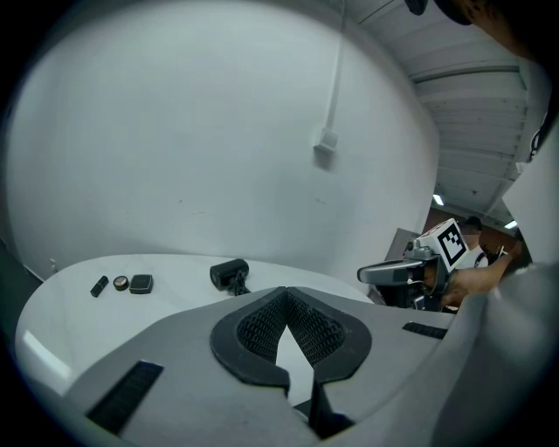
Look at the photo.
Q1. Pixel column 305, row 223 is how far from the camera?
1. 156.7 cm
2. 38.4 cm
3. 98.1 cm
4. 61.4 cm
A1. 4.

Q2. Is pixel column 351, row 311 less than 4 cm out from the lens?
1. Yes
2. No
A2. 2.

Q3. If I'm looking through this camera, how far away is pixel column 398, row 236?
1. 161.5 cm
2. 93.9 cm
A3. 2.

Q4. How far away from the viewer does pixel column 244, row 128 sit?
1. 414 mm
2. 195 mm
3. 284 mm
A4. 1.

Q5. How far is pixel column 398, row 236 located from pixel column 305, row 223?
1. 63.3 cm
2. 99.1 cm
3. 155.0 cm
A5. 2.

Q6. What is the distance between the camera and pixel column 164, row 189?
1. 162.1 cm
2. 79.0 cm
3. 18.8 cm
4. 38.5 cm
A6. 4.

